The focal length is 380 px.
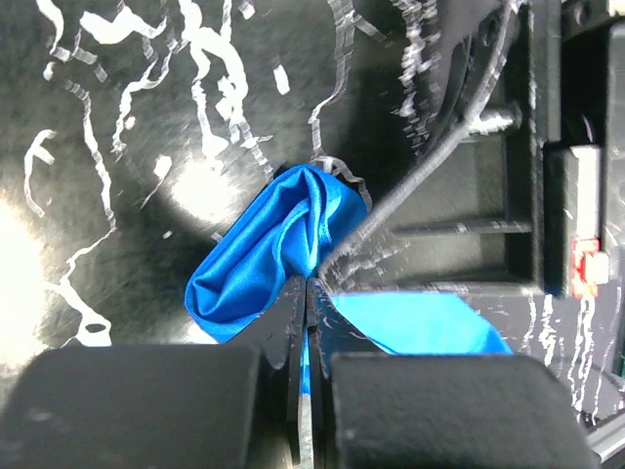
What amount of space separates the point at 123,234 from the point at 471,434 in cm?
13.8

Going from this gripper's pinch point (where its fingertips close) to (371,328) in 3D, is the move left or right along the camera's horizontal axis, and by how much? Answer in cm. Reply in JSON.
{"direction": "right", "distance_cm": 3.1}

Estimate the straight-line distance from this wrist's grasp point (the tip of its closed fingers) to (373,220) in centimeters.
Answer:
3.6

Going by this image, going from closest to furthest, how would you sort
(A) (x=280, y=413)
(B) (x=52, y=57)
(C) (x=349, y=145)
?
(A) (x=280, y=413) → (B) (x=52, y=57) → (C) (x=349, y=145)

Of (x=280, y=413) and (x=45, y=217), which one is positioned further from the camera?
(x=45, y=217)

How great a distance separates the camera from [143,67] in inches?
5.19

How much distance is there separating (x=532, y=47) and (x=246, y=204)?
11.5 centimetres

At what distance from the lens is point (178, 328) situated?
0.16 meters

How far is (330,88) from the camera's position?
16.6 cm

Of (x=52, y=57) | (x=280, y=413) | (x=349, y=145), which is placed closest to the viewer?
(x=280, y=413)

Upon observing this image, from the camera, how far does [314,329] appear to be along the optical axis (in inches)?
3.67

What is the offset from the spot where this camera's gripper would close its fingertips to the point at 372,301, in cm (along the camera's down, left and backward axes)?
(1.2, -3.1, -4.1)

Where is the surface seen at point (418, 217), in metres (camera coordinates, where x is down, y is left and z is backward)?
(-0.008, -0.040, -0.145)

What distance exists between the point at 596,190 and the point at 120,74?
161 mm

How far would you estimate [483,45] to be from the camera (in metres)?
0.13

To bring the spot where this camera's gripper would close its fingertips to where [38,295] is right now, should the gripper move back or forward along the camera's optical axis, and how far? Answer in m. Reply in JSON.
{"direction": "back", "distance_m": 0.018}

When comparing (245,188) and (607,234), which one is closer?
(607,234)

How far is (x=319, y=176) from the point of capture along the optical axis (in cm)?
15.6

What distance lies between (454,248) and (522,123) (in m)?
0.05

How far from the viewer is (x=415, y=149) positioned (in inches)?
7.63

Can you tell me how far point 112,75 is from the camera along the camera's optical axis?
0.13 m

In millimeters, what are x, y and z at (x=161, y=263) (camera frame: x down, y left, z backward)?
(10, 59, -148)

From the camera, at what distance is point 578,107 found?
0.12m

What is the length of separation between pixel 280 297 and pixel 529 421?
9.1 cm

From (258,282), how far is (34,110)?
9.3cm

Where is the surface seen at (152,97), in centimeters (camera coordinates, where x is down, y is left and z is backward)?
(-5.0, 5.8, -13.5)

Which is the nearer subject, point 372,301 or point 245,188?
point 245,188
